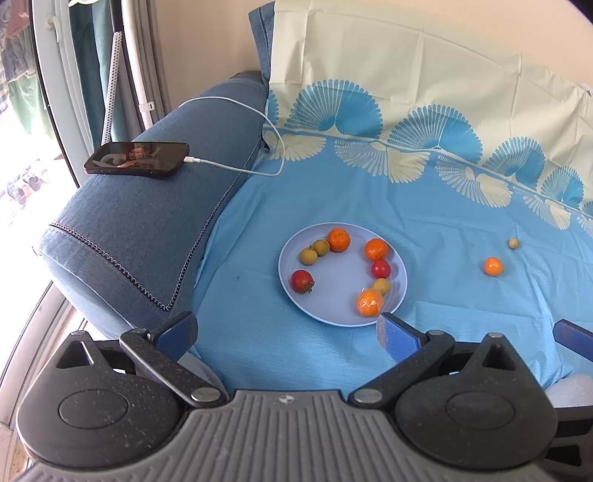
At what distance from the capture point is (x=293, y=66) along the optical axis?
0.60 m

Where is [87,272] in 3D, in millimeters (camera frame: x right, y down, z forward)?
(-209, 25, 229)

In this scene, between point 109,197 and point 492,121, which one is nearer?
point 109,197

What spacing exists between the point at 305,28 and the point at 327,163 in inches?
14.65

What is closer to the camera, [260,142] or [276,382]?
[276,382]

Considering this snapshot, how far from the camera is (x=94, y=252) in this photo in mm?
244

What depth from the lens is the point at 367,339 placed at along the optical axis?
34.2 centimetres

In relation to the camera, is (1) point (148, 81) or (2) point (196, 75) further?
(2) point (196, 75)

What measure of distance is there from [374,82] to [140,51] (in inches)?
30.21

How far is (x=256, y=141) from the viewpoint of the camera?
629 mm

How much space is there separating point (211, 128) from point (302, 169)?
240mm

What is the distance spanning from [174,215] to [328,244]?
0.24m

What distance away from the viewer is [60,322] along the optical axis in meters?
0.75

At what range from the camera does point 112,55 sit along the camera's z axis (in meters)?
0.48

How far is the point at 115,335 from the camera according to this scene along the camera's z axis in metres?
0.32

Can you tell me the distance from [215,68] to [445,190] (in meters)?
0.85

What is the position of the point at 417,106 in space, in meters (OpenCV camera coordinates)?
(0.336, -0.371, 0.600)

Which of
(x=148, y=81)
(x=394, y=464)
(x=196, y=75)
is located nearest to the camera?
(x=394, y=464)

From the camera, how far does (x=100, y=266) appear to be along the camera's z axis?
0.24 metres

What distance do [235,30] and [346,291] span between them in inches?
34.33

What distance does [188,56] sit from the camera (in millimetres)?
777

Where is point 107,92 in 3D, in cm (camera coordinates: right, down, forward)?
(-48.9, -41.9, 53.6)

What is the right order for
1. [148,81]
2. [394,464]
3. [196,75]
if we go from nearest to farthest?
[394,464]
[148,81]
[196,75]
